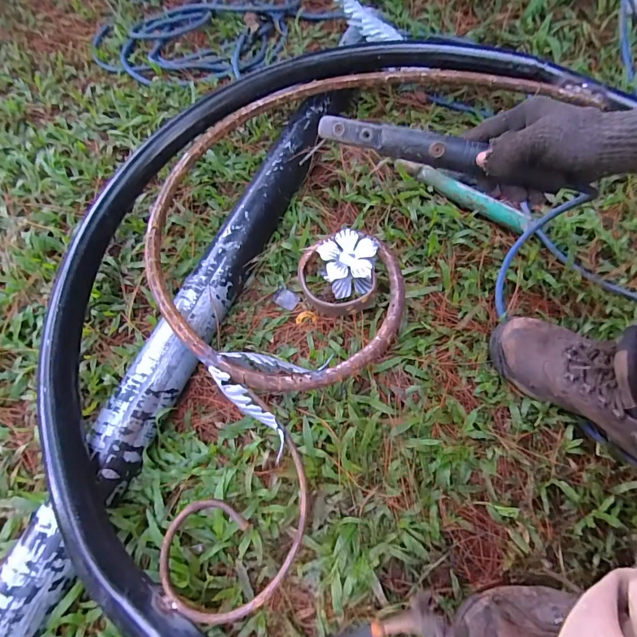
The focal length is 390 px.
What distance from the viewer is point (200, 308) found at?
22.02 inches

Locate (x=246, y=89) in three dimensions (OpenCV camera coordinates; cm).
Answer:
(-12.3, -39.9, 68.0)

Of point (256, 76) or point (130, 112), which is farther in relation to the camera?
point (130, 112)

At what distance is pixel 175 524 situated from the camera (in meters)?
0.422

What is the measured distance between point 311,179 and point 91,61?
0.594 metres

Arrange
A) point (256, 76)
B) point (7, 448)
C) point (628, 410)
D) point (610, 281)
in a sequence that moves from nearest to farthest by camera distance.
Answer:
point (628, 410)
point (7, 448)
point (610, 281)
point (256, 76)

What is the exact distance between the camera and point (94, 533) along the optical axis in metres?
0.418

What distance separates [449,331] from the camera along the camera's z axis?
1.889ft

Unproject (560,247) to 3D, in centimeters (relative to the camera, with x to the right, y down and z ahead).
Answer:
(39.2, -11.6, 61.7)

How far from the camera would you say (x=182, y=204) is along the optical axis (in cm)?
69.4

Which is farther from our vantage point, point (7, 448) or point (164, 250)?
point (164, 250)

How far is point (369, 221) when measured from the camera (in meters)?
0.655

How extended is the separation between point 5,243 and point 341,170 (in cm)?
56.9

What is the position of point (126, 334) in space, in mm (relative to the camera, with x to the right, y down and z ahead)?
(-291, 23, 608)

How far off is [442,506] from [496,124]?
0.455 meters

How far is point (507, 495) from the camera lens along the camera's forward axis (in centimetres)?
50.1

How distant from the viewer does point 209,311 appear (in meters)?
0.567

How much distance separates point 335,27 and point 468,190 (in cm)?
52.4

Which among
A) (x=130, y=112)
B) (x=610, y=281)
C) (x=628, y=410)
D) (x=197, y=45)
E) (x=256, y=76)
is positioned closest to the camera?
(x=628, y=410)

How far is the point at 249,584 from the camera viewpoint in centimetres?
47.0

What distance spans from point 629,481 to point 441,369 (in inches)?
10.32

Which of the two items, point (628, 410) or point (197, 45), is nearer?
point (628, 410)

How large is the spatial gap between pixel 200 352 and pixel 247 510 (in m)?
0.202
